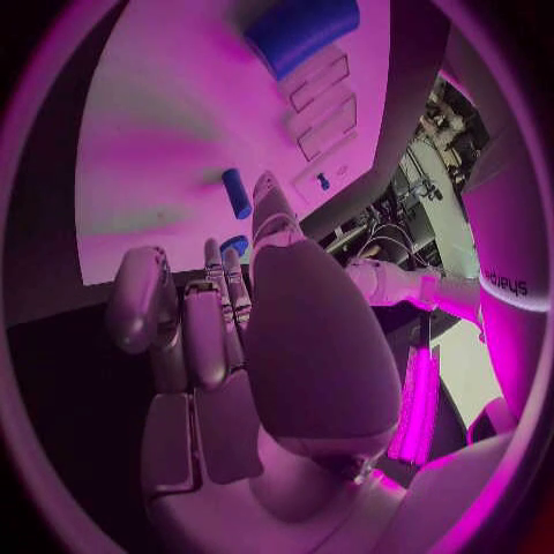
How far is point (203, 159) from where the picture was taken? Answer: 10.8 cm
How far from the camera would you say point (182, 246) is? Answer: 19.5 cm
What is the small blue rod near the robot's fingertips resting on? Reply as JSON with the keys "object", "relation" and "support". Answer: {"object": "small blue rod", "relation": "on", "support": "pale tabletop"}
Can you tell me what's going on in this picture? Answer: A robot hand, seen from a wrist camera under pinkish-purple light, reaches over a pale table with a few blue objects and some clear rectangular pieces on it.
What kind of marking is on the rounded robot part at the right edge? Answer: Dark lettering, seen upside down
